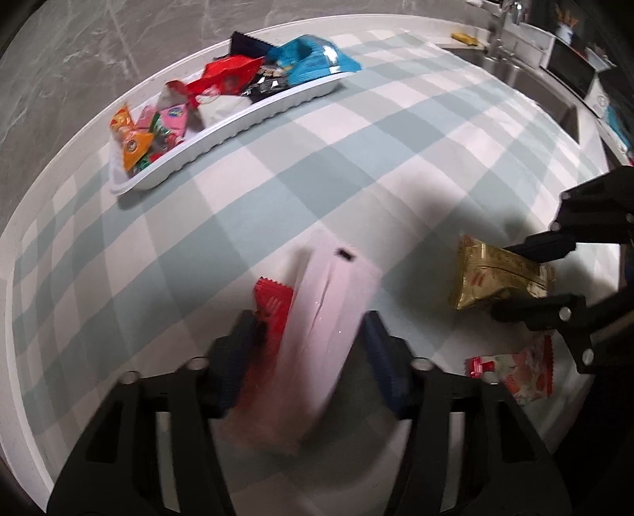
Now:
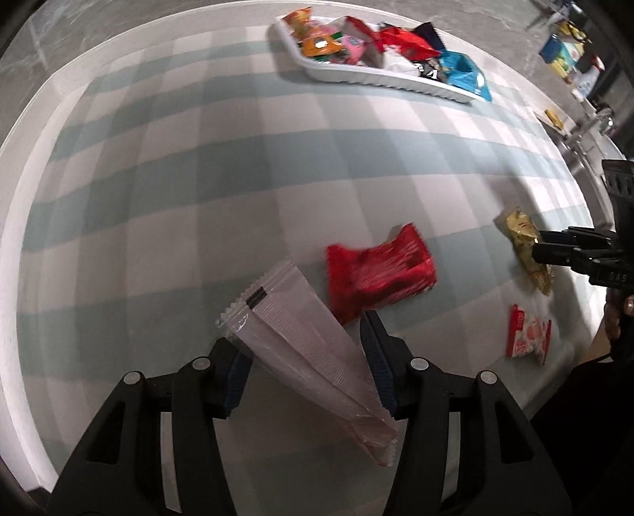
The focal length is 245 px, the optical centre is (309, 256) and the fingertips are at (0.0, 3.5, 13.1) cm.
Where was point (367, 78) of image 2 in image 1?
[189, 154]
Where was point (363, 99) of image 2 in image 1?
[192, 183]
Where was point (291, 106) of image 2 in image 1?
[127, 246]
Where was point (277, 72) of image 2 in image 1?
[117, 202]
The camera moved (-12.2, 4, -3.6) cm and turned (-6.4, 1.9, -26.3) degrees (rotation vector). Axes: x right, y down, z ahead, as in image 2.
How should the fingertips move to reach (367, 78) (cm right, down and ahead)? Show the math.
Same point in image 1: (189, 154)
Lens distortion: too large to triangulate
Estimated depth: about 21.0 cm
Right of the camera: about 6.3 cm
Down from the camera: about -19.2 cm
From the fingertips = (right, down, depth) - fingertips = (6.3, -19.2, 21.0) - (0.0, 3.5, 13.1) = (6.3, -22.7, 7.9) cm
Would closing now pinch that exact spot? no
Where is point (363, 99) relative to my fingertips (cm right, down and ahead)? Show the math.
Same point in image 1: (192, 183)
Lens distortion: too large to triangulate
Estimated depth: about 21.2 cm
Right of the camera: about 5.7 cm
Down from the camera: about -16.2 cm
From the fingertips = (right, down, depth) - fingertips = (5.7, -16.2, 21.2) - (0.0, 3.5, 13.1) = (5.7, -19.7, 8.1) cm
Would closing now pinch that exact spot? no
